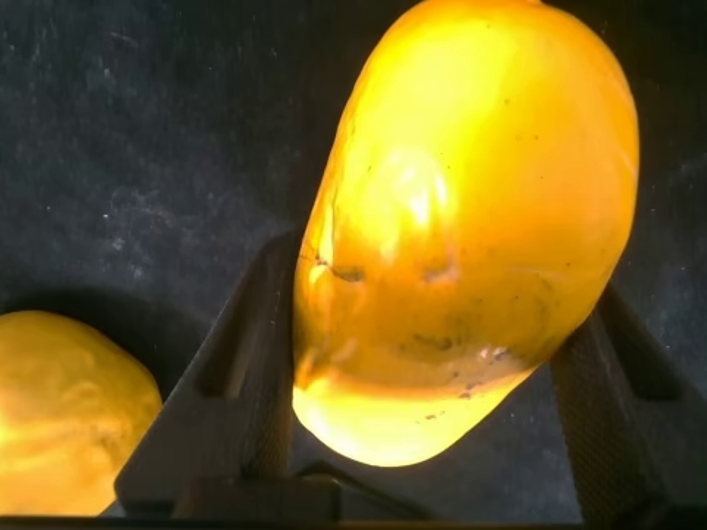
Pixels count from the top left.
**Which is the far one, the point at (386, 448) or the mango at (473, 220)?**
point at (386, 448)

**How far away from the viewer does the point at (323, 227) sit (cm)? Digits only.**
9.4

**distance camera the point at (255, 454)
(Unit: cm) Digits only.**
7.8

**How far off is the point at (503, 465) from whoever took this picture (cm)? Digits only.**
18.1

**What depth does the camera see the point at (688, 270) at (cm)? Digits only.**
11.8

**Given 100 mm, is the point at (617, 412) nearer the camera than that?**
yes

